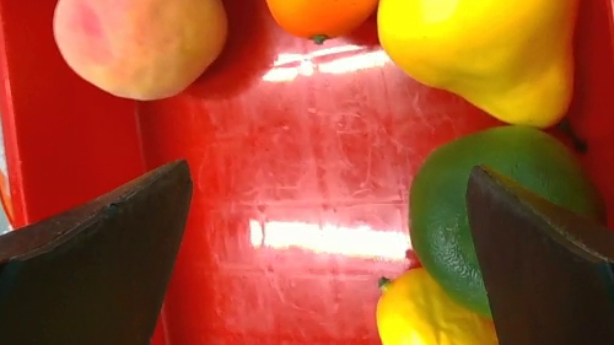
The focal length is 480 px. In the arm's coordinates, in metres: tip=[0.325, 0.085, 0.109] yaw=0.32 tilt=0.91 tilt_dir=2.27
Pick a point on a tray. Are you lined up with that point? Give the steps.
Tray: pixel (303, 138)
Where the gripper would land if lowered straight down: (416, 144)
Error right in the picture ≈ -0.062 m
Error up in the picture ≈ 0.001 m
Picture right, in the arm's axes = (cos(yaw), sin(yaw)) = (cos(0.32), sin(0.32)) = (0.949, 0.315)
Picture up, in the arm's axes = (-sin(yaw), cos(yaw)) = (-0.315, 0.949)
Move = error right · picture right + error up · picture up = -0.062 · (0.949, 0.315) + 0.001 · (-0.315, 0.949) = (-0.059, -0.019) m
New position = tip + move = (0.325, 0.085) + (-0.059, -0.019) = (0.266, 0.066) m
Length of the move = √((-0.059)² + (-0.019)²) = 0.062 m
Lined up (within 0.02 m)? 0.062 ≥ 0.02, so no
